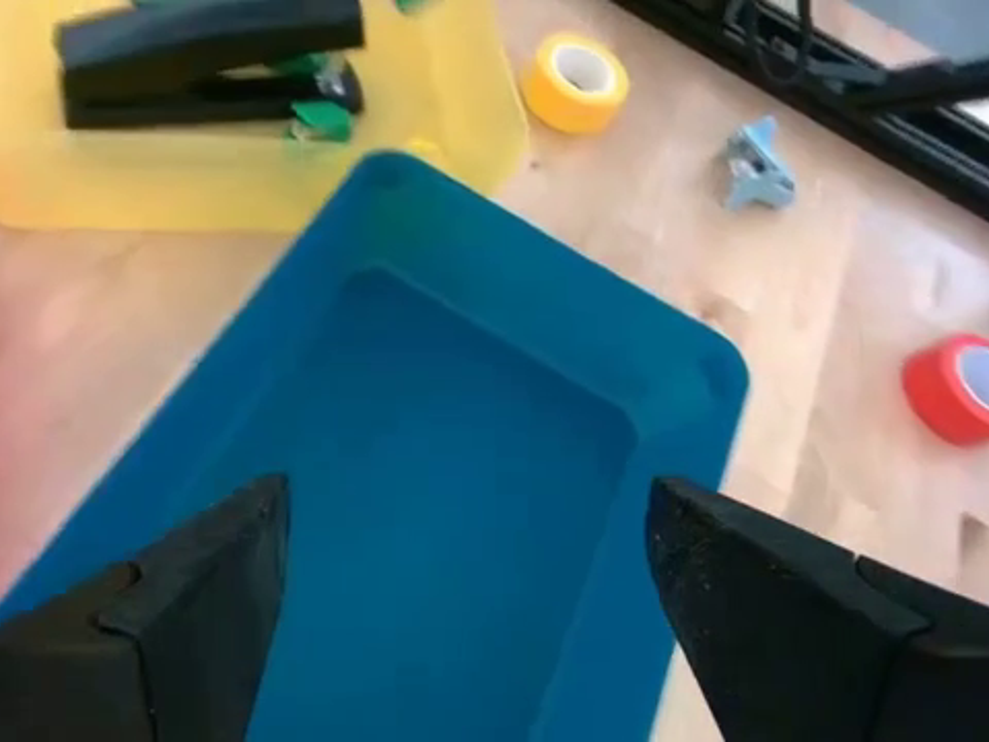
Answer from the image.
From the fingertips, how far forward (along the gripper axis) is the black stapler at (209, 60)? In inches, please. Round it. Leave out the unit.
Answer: 10
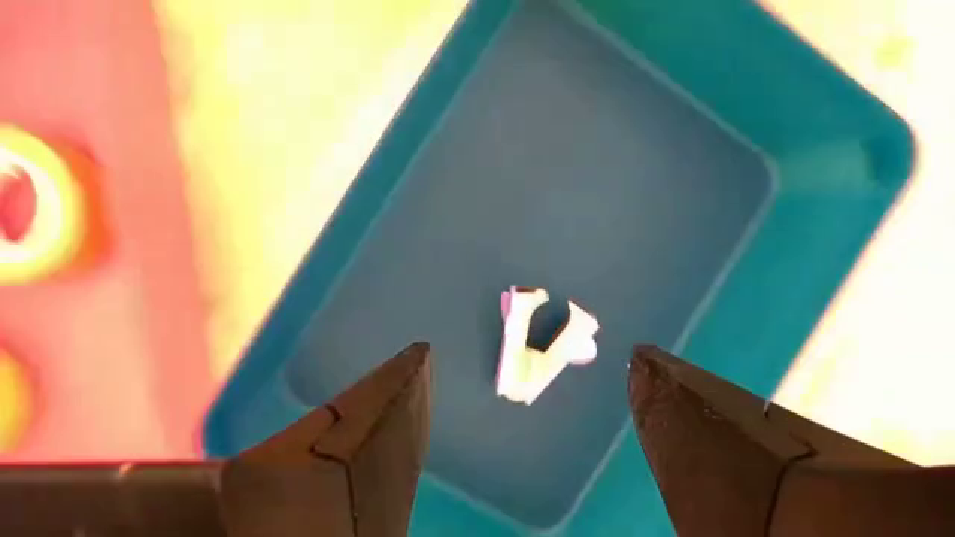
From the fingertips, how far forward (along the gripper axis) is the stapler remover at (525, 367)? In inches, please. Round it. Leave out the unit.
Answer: 4
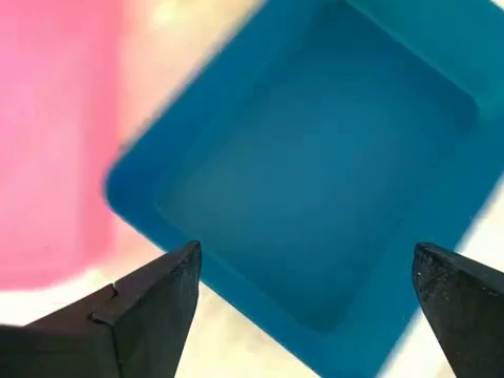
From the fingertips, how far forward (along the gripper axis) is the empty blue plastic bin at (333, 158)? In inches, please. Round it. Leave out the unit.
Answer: 6
